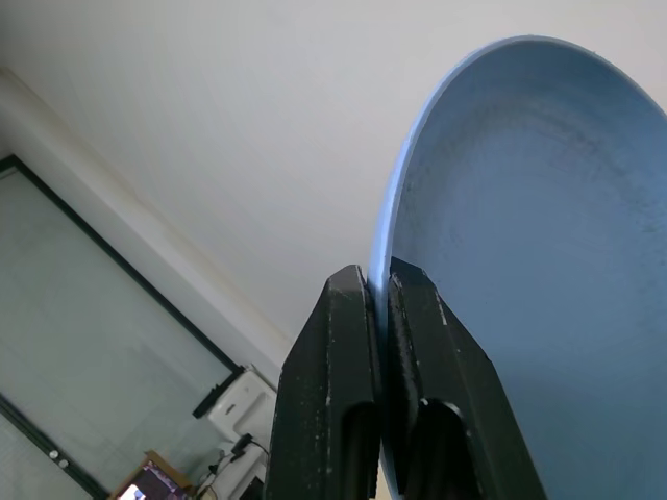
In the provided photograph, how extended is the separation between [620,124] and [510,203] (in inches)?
2.53

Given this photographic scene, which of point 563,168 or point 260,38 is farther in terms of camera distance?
point 260,38

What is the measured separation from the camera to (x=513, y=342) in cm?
13.4

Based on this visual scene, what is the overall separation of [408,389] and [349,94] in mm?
781

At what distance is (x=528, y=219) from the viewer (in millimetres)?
150

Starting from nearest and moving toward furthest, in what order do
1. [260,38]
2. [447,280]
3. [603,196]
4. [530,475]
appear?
1. [530,475]
2. [447,280]
3. [603,196]
4. [260,38]

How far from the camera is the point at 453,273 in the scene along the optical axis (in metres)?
0.13

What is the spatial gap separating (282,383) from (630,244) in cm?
17.6

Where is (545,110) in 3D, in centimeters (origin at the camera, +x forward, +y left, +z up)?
(15.1, -8.0, 5.1)

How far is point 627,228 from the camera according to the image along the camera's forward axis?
0.17 meters

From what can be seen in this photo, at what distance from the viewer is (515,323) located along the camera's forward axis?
0.14 m

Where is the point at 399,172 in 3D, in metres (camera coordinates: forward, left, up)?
(0.089, -0.015, 0.017)

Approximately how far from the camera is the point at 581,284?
159 millimetres

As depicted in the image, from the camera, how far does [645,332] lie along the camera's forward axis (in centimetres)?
16.4

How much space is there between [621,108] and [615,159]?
2.3cm

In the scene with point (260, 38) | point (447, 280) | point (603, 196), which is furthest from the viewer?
point (260, 38)

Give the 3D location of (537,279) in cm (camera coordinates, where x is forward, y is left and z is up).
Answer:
(14.7, -7.5, -1.1)

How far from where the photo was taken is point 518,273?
0.14 meters

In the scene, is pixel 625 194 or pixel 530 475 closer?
pixel 530 475

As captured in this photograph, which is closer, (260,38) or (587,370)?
(587,370)

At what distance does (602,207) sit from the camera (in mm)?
171

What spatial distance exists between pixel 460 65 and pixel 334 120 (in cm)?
74.0

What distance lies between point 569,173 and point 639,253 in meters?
0.05
